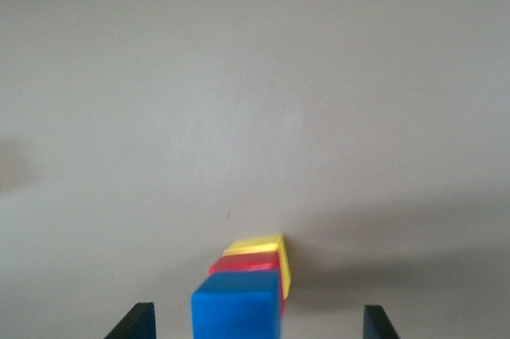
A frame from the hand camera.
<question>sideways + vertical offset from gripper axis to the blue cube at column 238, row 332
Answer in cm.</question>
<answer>1.7 cm to the left, then 2.9 cm down</answer>
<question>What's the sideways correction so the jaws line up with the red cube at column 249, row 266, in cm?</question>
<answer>1.5 cm to the left</answer>
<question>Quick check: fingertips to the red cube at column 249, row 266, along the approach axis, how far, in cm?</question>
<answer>8.9 cm</answer>
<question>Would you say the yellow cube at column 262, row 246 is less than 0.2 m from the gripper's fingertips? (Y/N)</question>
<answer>Y</answer>
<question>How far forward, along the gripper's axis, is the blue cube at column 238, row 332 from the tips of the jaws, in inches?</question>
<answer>1.5 in</answer>
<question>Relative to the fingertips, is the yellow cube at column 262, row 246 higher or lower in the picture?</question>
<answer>higher</answer>
